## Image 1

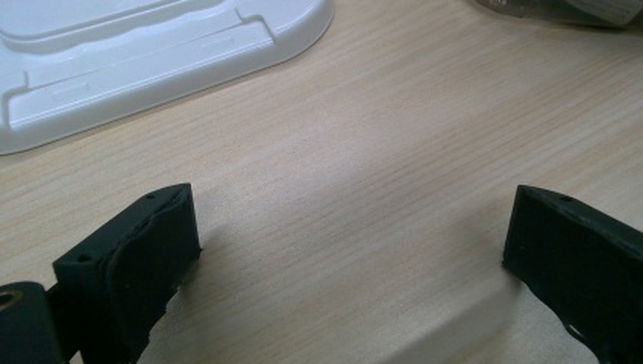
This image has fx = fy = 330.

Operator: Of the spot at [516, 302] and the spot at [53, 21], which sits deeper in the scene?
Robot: The spot at [53, 21]
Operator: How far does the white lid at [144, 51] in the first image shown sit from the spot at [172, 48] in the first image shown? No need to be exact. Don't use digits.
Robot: One centimetre
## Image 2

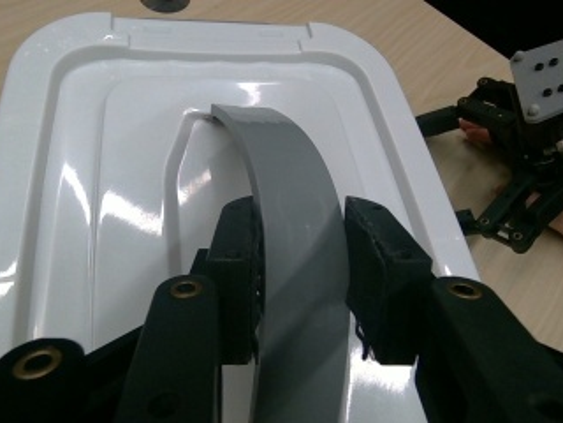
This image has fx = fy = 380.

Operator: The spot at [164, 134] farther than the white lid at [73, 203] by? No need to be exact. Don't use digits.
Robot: Two centimetres
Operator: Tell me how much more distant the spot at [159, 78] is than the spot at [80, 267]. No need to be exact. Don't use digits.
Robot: Five centimetres
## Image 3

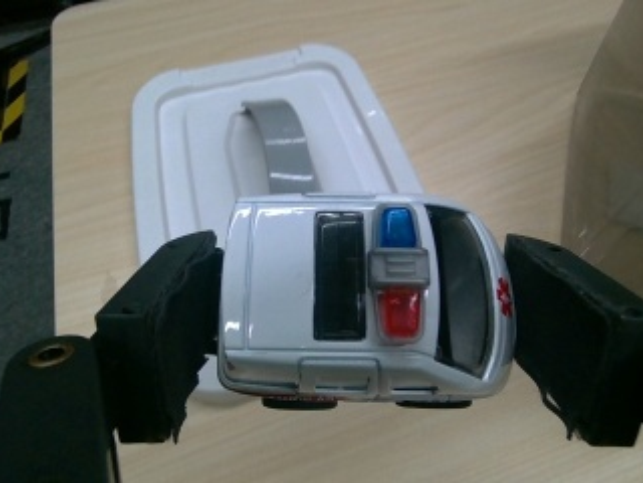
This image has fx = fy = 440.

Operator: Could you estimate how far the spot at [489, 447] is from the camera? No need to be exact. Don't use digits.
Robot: Twenty centimetres
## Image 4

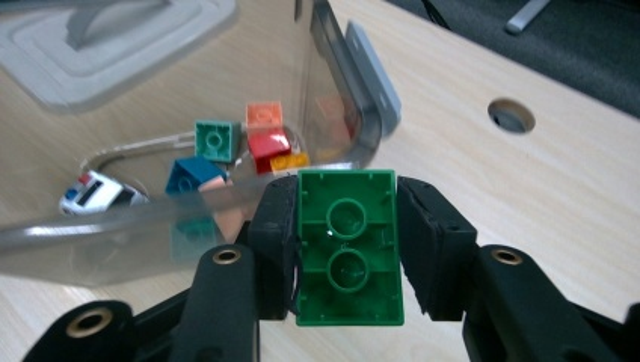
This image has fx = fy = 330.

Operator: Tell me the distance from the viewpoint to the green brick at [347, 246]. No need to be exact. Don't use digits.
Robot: Nine centimetres
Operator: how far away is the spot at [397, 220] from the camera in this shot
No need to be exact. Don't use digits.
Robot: Ten centimetres
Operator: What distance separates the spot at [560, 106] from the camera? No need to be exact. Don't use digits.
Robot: Thirty-six centimetres
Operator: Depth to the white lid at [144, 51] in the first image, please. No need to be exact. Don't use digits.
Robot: Twelve centimetres
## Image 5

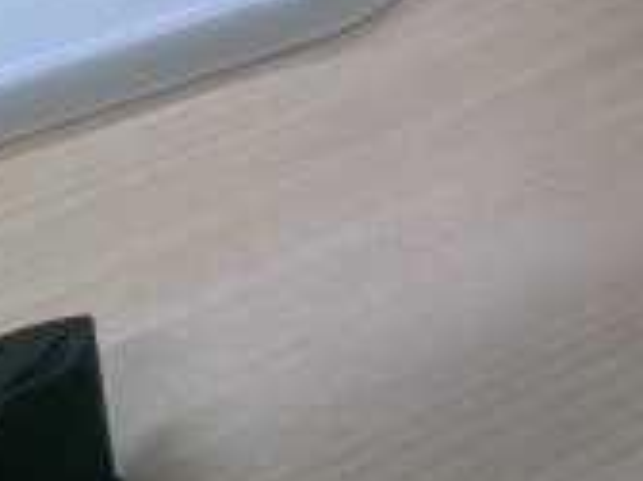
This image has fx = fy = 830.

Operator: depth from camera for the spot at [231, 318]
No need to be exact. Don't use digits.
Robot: Eleven centimetres
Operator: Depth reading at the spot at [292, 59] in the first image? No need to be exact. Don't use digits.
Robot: Thirteen centimetres
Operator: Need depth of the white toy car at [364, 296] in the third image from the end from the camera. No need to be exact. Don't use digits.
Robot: Eight centimetres
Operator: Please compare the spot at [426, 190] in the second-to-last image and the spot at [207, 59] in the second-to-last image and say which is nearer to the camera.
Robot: The spot at [426, 190] in the second-to-last image
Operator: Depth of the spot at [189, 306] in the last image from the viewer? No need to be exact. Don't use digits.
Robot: Eleven centimetres
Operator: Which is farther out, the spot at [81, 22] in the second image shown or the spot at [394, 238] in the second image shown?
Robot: The spot at [81, 22] in the second image shown
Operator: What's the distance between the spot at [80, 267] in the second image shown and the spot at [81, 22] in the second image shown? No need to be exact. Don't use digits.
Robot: Eleven centimetres
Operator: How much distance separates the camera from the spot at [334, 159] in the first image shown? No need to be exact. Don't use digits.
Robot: Eleven centimetres
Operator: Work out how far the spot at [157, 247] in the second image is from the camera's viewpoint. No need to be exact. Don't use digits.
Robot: Eleven centimetres
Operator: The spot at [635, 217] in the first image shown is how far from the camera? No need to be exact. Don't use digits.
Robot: Ten centimetres
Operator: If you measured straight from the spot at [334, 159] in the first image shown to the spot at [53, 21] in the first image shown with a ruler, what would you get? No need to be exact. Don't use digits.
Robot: Twelve centimetres
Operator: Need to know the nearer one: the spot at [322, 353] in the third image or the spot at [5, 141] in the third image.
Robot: The spot at [322, 353] in the third image
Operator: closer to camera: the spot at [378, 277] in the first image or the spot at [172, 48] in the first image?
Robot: The spot at [378, 277] in the first image
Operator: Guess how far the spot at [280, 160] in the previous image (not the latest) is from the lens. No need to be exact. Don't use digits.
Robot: Twenty-seven centimetres
